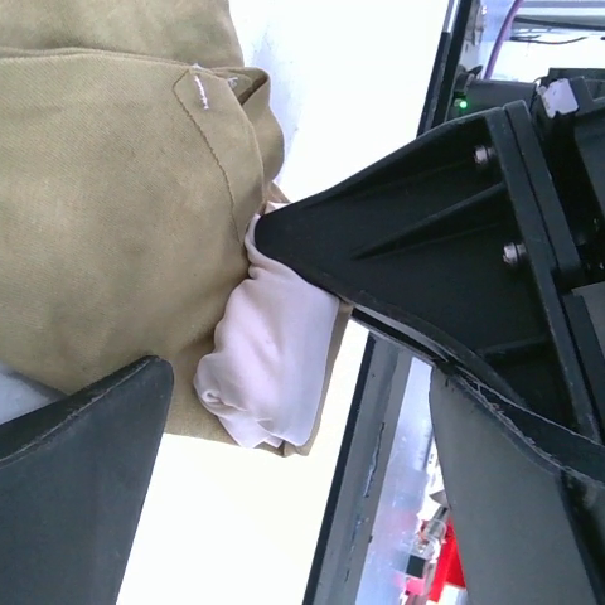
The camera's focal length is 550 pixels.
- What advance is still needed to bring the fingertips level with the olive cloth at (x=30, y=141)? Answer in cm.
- approximately 0.8 cm
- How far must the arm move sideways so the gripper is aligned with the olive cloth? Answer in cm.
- left: 4.9 cm
